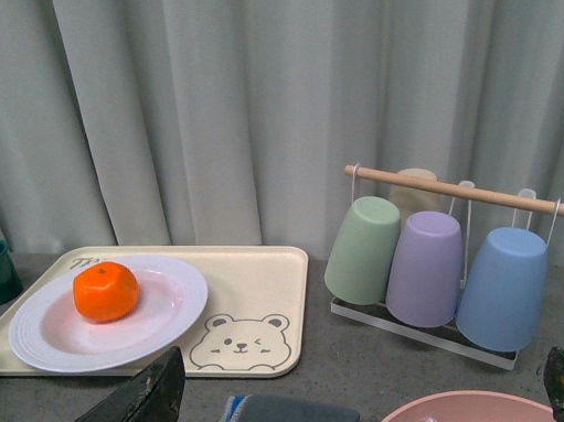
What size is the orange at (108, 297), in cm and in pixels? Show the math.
Actual size ~ 7.4 cm
Edges: (92, 265), (119, 319)
Size in the image = sqrt((119 - 92)**2 + (319 - 265)**2) = 60 px
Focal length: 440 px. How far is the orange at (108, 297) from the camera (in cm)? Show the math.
Depth = focal length * actual size / size in the image = 440 * 7.4 / 60 = 54.3 cm
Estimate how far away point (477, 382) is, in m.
0.469
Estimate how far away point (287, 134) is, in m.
0.603
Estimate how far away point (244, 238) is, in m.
0.697
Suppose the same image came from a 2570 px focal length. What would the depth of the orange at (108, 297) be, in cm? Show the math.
Depth = focal length * actual size / size in the image = 2570 * 7.4 / 60 = 317.0 cm
